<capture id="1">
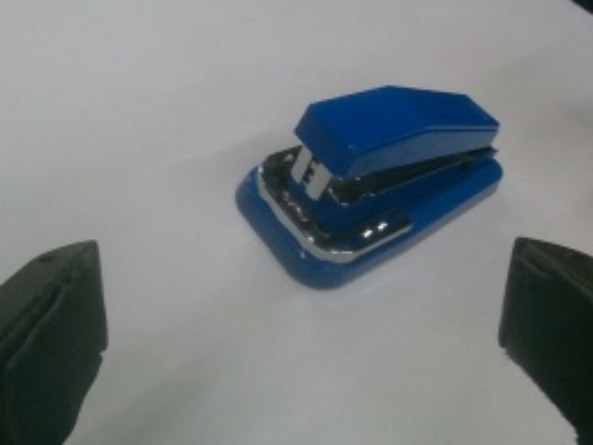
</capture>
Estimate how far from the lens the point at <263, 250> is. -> Estimated at 18.7 centimetres.
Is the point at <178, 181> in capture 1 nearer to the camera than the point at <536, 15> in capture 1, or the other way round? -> The point at <178, 181> in capture 1 sits closer.
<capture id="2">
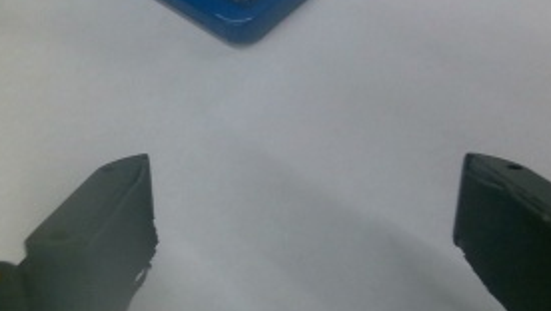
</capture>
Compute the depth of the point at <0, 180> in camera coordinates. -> The camera is 15.9 centimetres from the point at <0, 180>.
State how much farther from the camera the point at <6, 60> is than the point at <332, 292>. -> About 6.3 centimetres.
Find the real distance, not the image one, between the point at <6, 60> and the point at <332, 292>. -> It's about 17.1 centimetres.
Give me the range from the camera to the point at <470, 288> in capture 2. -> Depth: 12.2 centimetres.
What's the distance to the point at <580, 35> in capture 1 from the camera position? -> 44.0 centimetres, roughly.
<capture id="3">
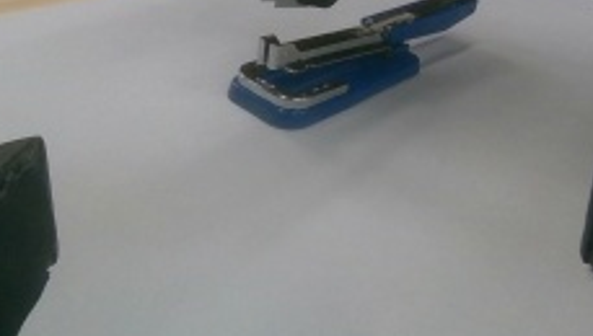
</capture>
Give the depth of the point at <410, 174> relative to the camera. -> I'd estimate 28.4 centimetres.
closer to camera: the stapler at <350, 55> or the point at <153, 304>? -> Should be the point at <153, 304>.
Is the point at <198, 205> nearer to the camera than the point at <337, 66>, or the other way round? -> The point at <198, 205> is nearer.
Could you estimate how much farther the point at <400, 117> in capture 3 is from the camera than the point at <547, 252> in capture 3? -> Approximately 8.2 centimetres.
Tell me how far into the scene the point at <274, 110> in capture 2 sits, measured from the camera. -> Maybe 15.8 centimetres.
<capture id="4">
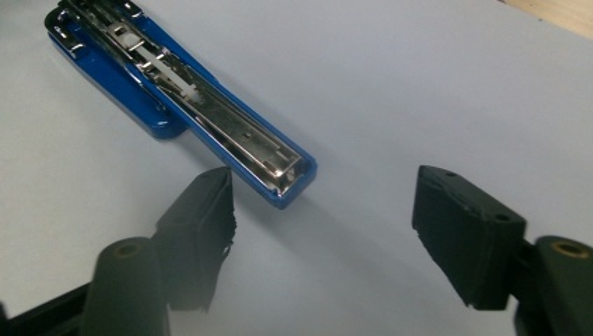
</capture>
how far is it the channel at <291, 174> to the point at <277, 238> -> It comes to 4.1 centimetres.
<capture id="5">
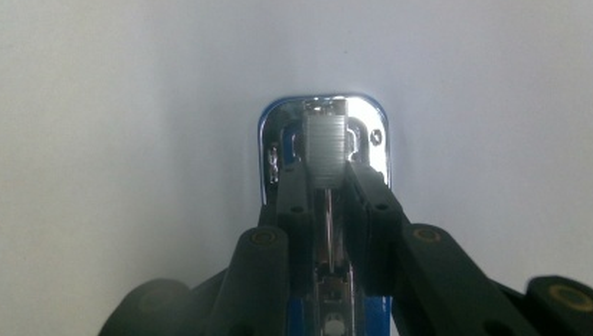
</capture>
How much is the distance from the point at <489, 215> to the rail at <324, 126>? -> Somewhere around 9.9 centimetres.
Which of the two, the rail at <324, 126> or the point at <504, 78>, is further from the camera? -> I'd go with the point at <504, 78>.
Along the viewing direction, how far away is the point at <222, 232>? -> That's 14.9 centimetres.
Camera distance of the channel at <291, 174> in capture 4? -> Depth: 11.9 centimetres.
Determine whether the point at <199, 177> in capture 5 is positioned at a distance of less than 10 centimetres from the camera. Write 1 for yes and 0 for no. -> 0
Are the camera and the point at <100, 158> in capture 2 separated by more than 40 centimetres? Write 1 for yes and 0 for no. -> 0
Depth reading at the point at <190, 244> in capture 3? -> The depth is 22.4 centimetres.
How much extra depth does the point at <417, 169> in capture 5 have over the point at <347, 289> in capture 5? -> The gap is 4.8 centimetres.
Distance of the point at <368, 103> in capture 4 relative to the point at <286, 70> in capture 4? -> 5.6 centimetres
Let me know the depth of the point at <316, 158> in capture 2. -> It's about 14.7 centimetres away.
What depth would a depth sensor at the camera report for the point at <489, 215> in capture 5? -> 14.1 centimetres, roughly.
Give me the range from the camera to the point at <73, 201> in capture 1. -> I'd say 17.2 centimetres.
